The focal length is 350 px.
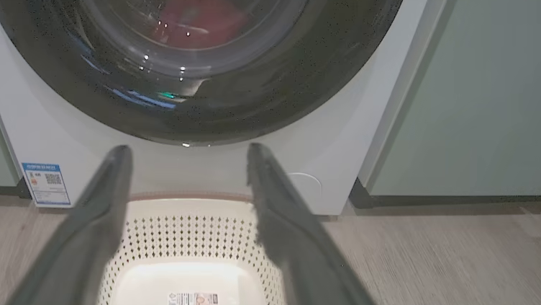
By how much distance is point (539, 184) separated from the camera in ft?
2.531

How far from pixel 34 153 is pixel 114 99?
0.214m

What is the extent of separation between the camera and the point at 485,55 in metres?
0.537

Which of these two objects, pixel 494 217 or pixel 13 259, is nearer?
pixel 13 259

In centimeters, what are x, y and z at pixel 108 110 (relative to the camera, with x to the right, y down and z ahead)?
(-22.6, -5.7, 46.4)

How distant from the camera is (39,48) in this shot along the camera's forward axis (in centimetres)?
38.8

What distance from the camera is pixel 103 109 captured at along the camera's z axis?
1.518 ft

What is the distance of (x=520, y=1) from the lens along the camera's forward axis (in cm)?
48.7

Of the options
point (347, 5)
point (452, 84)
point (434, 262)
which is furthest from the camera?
point (434, 262)

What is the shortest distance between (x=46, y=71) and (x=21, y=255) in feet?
1.285

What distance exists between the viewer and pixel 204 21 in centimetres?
45.9

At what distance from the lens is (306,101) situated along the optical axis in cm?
49.3

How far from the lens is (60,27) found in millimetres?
386

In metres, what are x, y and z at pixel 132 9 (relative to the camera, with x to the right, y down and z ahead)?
(-0.182, -0.190, 0.430)

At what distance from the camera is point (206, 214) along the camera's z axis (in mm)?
585

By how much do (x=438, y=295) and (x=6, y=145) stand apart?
780 mm

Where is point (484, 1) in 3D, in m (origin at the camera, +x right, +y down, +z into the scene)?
(0.268, -0.191, 0.478)

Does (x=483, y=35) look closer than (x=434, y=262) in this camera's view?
Yes

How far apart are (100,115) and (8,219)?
39.5 centimetres

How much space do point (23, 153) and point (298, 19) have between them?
0.494m

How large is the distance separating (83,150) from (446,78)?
1.868 feet

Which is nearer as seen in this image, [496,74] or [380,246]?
[496,74]

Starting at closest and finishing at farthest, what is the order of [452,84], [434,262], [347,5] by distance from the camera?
[347,5]
[452,84]
[434,262]
